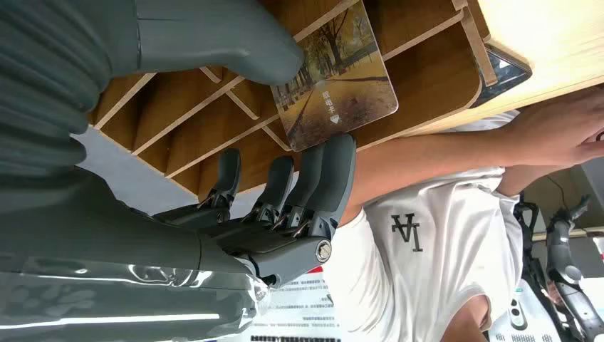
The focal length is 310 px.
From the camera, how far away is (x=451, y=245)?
519mm

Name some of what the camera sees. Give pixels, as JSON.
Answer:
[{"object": "autumn tree-lined path", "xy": [342, 79]}]

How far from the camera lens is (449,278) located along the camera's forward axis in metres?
0.509

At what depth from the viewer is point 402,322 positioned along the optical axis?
508 mm

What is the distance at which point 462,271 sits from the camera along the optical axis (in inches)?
20.13
